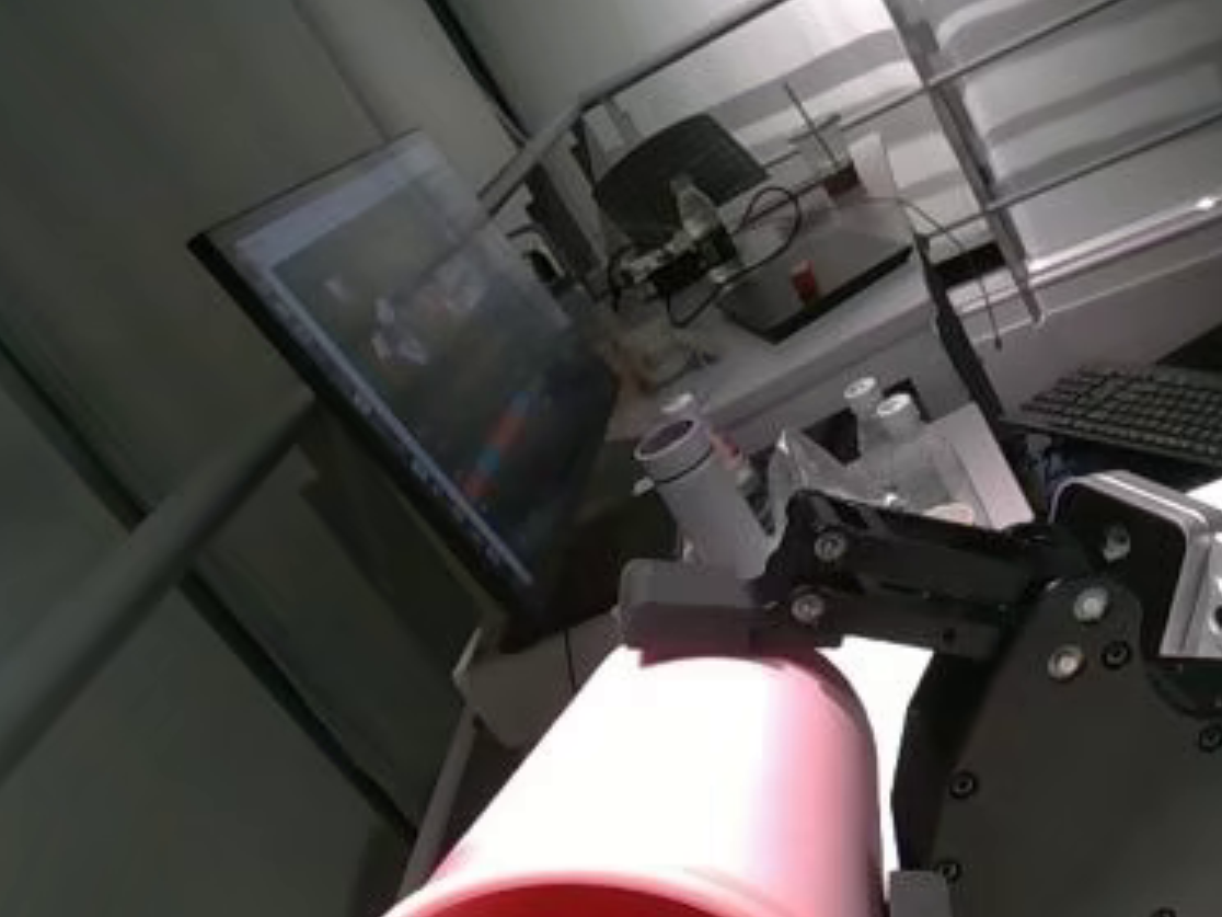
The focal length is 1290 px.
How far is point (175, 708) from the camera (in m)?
1.198
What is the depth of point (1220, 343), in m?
1.372
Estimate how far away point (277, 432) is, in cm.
116.8
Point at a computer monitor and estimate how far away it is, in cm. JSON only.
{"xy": [405, 389], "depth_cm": 101.5}
